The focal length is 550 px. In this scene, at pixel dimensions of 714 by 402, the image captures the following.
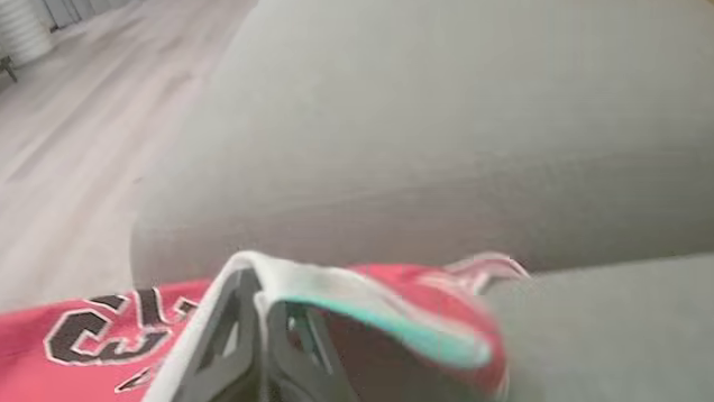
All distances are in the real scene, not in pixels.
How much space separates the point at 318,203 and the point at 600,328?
24.7 cm

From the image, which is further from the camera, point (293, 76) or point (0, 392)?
point (293, 76)

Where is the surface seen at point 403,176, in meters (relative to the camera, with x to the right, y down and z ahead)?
(0.034, -0.018, 0.438)

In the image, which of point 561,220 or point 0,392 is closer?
point 0,392

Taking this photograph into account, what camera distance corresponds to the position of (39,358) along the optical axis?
0.285 meters

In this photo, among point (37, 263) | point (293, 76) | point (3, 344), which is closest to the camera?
point (3, 344)

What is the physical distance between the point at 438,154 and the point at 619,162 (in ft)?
0.390

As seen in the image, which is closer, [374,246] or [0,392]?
[0,392]

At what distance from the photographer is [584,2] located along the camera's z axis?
56.6cm

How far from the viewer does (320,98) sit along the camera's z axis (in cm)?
53.5

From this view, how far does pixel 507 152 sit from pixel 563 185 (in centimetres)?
4.4

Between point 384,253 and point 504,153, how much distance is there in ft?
0.371

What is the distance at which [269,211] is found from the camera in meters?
0.456

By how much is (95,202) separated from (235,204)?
1032 millimetres

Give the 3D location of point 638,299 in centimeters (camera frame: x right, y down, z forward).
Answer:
(11.8, 4.3, 25.6)

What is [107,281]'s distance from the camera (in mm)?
1035

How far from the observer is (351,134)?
18.89 inches

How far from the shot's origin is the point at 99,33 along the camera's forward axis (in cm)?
313.4

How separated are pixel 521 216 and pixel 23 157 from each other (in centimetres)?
184.9

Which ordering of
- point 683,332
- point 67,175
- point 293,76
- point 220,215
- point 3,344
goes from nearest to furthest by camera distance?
1. point 683,332
2. point 3,344
3. point 220,215
4. point 293,76
5. point 67,175

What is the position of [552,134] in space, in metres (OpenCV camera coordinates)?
(0.137, -0.047, 0.427)

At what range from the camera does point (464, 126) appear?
0.450 meters

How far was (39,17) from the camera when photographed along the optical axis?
3174mm
